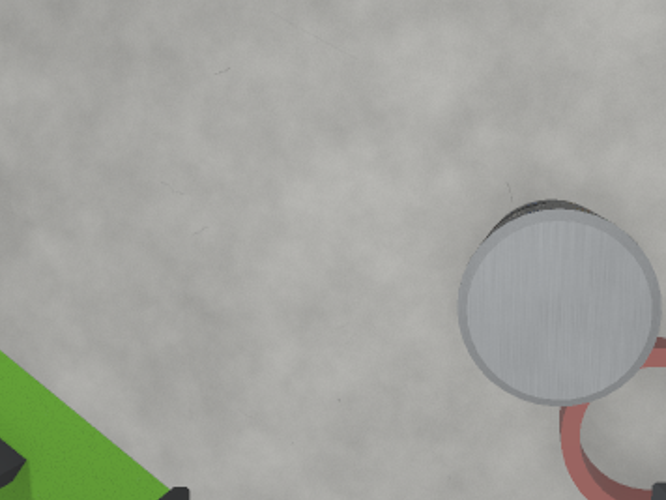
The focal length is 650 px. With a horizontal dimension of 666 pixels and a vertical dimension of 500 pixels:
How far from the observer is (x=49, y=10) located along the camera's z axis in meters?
0.397

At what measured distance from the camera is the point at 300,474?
0.384m

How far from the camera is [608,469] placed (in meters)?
0.329

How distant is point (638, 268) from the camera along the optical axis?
214mm

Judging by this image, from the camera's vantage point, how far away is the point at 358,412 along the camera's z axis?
36.9 centimetres

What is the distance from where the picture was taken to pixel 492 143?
0.330 m

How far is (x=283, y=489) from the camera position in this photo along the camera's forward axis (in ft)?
1.274

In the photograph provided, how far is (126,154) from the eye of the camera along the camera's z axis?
39.3 centimetres
